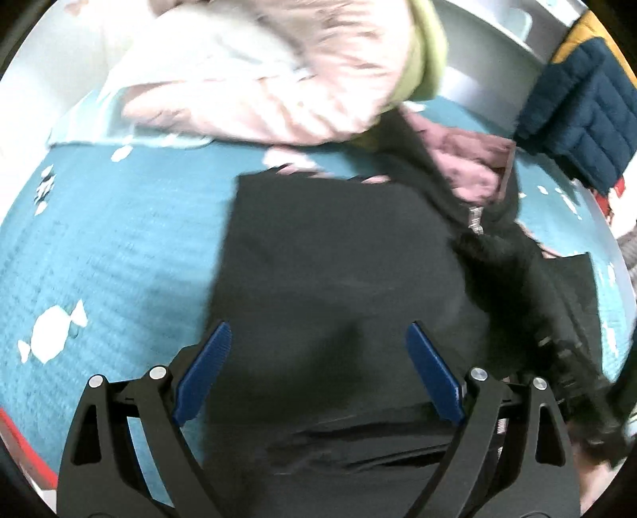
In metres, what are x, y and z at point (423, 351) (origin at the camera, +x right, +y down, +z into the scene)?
(0.048, 0.042, 0.101)

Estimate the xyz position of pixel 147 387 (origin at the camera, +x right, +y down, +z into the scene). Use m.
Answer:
(-0.059, 0.044, 0.061)

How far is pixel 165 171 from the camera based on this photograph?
1.257 ft

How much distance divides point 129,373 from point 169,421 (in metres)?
0.272

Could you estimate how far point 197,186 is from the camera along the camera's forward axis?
0.380 meters

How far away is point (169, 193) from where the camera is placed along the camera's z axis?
0.362 meters

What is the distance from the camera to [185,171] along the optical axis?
1.280ft

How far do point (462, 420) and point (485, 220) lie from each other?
390mm

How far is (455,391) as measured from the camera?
70mm

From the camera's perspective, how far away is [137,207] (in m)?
0.337

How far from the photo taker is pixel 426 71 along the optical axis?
0.402 meters

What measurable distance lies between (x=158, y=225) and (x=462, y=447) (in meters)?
0.425

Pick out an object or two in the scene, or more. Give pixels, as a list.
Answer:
- teal cover [112,255]

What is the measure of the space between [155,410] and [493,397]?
11.1cm

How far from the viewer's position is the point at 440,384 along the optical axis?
0.266ft
